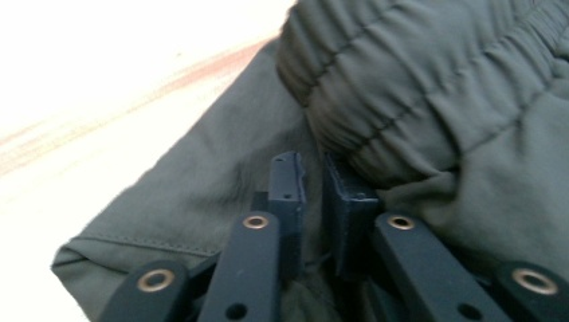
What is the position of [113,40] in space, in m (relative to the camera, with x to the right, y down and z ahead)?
(-0.082, -0.058, 0.139)

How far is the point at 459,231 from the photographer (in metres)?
0.065

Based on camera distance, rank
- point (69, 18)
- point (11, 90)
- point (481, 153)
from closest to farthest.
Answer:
1. point (481, 153)
2. point (11, 90)
3. point (69, 18)

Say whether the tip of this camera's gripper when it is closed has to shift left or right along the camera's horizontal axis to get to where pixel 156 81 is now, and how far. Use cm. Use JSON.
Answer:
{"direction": "left", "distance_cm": 7.0}

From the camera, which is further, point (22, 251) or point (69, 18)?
point (69, 18)

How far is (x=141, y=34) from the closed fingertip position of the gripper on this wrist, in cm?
11.3

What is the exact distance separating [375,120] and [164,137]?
0.273ft

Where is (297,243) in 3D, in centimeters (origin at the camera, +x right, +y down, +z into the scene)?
(0.3, 2.2, 7.9)

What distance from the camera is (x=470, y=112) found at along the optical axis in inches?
2.58

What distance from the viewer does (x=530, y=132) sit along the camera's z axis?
2.53 inches

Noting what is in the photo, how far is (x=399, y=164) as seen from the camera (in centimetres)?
7.4

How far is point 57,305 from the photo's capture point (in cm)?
8.9

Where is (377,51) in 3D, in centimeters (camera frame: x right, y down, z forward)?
(2.2, -2.6, 6.8)

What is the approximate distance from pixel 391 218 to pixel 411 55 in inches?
1.51

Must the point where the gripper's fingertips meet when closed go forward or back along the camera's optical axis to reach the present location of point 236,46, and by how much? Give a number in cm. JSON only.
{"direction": "forward", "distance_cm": 4.7}

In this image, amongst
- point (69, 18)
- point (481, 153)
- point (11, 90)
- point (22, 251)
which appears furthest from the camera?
point (69, 18)

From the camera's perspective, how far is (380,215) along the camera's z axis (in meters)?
0.073

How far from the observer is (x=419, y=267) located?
5.6 cm

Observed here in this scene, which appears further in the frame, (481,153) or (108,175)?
(108,175)

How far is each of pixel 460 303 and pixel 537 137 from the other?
4.3cm

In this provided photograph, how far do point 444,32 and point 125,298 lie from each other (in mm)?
85

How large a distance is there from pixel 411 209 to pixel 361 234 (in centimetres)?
1.4

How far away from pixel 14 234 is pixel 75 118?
0.047m

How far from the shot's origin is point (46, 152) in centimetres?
10.8

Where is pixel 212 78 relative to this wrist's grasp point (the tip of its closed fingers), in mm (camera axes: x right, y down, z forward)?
(-46, -49, 32)

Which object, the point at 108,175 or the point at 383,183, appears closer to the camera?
the point at 383,183

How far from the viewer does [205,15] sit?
16.5 centimetres
